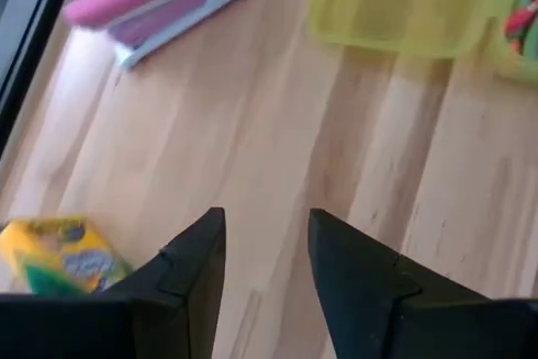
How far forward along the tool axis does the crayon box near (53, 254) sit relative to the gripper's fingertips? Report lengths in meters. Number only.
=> 0.140
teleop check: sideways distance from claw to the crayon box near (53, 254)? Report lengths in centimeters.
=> 15.8 left
